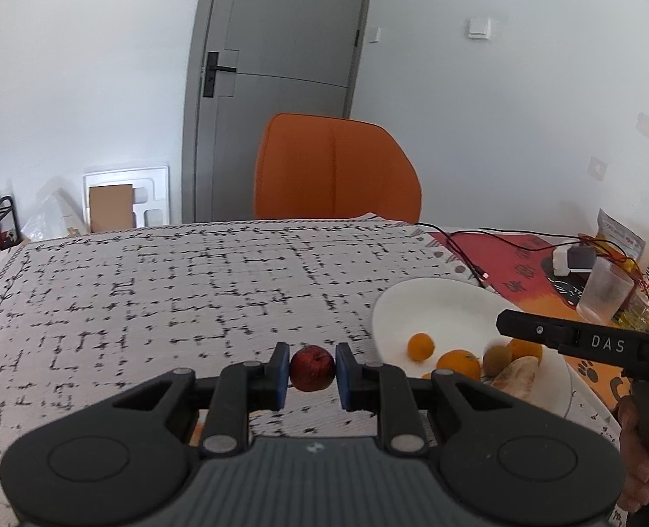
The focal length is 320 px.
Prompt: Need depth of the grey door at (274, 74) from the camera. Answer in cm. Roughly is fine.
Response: Approximately 139 cm.

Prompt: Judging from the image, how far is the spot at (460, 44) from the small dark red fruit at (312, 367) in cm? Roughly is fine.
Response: Around 126 cm, point to point.

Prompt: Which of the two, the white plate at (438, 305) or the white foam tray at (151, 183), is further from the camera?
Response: The white foam tray is deeper.

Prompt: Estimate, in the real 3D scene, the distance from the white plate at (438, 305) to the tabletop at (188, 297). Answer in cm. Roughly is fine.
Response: Roughly 25 cm.

